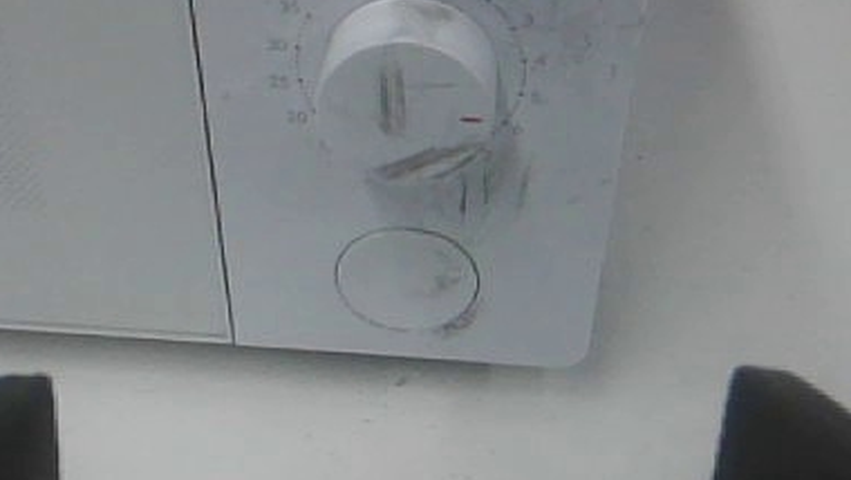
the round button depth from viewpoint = 0.276 m.
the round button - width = 0.035 m.
